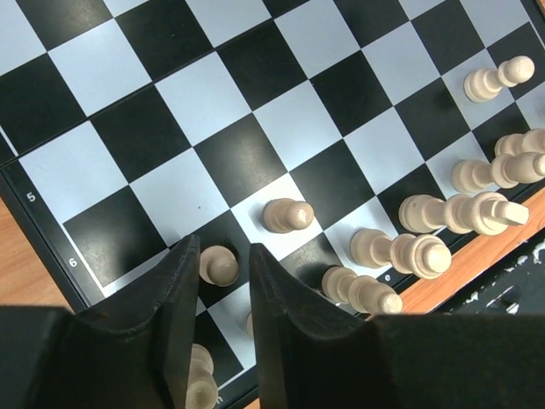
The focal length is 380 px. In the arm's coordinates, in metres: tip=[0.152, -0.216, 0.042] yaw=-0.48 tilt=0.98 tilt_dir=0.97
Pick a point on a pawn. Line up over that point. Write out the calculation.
Pawn: at (485, 81)
Spot straight below the gripper: (217, 248)
Gap right in the picture ~ 0.127 m
Gap up in the picture ~ 0.081 m
Picture right, in the arm's axes = (cos(yaw), sin(yaw)) = (cos(-0.48), sin(-0.48)) = (0.887, -0.462)
Picture up, in the arm's axes = (-sin(yaw), cos(yaw)) = (0.462, 0.887)
Move = gap right * picture right + gap up * picture up = 0.127 * (0.887, -0.462) + 0.081 * (0.462, 0.887) = (0.150, 0.013) m
Target = tip + move = (0.152, -0.216) + (0.150, 0.013) = (0.302, -0.203) m
Length of the move = sqrt(0.150**2 + 0.013**2) = 0.151 m
Lined up to begin with (within 0.02 m)? 0.151 >= 0.02, so no
